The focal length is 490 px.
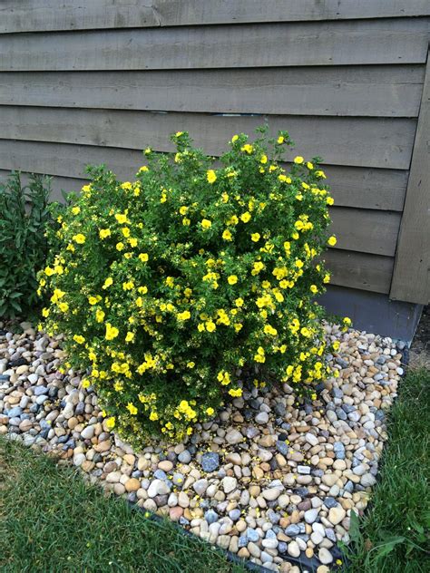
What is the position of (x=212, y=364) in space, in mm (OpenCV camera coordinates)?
(-10, 337, 2146)

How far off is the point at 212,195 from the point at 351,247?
3.77 feet

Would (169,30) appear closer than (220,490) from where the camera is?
No

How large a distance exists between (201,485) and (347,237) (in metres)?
1.67

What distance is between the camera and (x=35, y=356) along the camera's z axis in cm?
287

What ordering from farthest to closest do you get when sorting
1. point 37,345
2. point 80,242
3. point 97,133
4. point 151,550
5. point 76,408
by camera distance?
point 97,133 → point 37,345 → point 76,408 → point 80,242 → point 151,550

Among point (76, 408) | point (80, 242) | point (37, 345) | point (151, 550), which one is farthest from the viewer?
point (37, 345)

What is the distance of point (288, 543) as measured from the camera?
1.79 metres

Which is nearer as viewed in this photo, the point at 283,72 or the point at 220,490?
the point at 220,490

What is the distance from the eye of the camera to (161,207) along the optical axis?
2.11 m

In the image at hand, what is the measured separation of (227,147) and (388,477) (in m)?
2.07

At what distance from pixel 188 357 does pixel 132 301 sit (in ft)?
1.11

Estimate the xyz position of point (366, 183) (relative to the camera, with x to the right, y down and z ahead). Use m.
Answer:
(0.85, -0.58, 2.79)

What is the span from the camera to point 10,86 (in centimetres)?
382

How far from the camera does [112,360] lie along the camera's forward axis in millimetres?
2088

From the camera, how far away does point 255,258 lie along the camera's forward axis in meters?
2.04

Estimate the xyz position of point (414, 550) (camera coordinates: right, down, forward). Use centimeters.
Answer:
(69, 92, 172)

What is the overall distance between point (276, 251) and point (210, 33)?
5.33 ft

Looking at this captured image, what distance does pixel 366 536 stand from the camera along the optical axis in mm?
1808

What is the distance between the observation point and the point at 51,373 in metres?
2.72

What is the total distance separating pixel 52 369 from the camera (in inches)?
108

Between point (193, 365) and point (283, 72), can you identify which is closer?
point (193, 365)

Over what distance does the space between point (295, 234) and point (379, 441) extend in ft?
3.37
